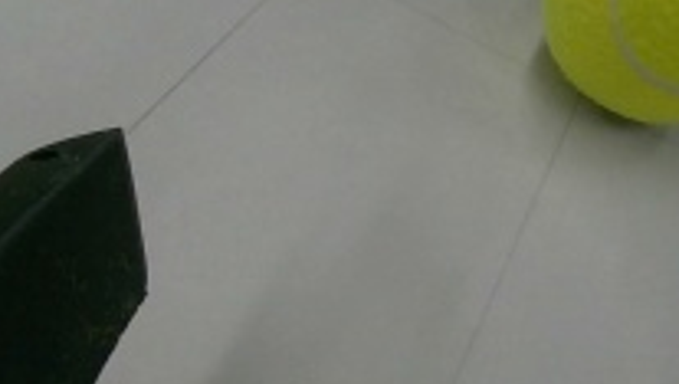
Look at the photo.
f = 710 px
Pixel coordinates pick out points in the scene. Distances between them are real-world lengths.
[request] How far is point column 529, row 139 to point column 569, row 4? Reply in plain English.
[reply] It comes to 3.7 cm.
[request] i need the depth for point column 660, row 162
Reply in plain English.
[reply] Close to 19.9 cm.
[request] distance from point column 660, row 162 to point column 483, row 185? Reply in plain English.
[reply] Around 5.9 cm, point to point.
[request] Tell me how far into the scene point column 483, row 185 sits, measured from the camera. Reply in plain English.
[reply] Around 18.2 cm.
